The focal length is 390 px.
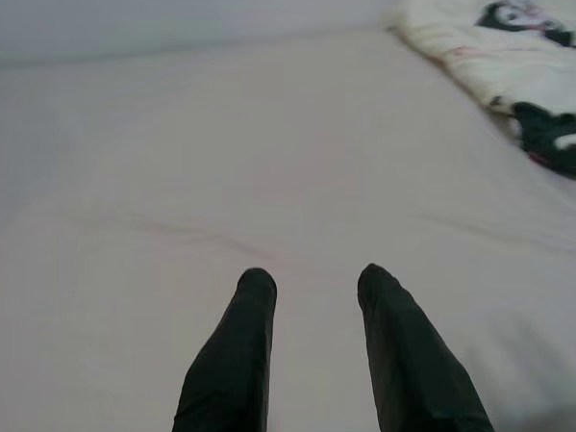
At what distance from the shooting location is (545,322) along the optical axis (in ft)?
1.35

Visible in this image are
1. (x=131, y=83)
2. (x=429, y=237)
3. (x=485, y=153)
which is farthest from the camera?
(x=131, y=83)

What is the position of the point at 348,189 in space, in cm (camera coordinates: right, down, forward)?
(8.5, -3.8, 55.0)

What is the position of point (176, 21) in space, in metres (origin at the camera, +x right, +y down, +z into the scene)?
(-0.241, -0.420, 0.849)

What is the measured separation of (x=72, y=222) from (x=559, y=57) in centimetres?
82.5

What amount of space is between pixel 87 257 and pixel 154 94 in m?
0.39

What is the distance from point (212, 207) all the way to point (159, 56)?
47.1cm

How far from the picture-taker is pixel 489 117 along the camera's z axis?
642 millimetres

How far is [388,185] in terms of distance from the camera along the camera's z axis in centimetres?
55.1

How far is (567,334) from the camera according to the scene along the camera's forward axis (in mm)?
402

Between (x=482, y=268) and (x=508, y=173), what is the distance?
18.2cm

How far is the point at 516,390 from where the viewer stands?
0.37 m

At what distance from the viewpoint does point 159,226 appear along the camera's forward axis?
51.9 centimetres

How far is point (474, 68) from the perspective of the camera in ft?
2.23

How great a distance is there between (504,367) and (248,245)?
0.30 m

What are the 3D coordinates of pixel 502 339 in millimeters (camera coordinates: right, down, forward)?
(220, 126, 400)

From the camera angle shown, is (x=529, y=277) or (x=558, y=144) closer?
(x=529, y=277)

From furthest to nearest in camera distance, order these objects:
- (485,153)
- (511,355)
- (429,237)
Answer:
1. (485,153)
2. (429,237)
3. (511,355)

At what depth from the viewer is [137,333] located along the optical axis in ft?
1.39

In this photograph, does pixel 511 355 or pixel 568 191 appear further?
pixel 568 191

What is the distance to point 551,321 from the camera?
0.41m

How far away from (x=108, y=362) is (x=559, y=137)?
634 millimetres
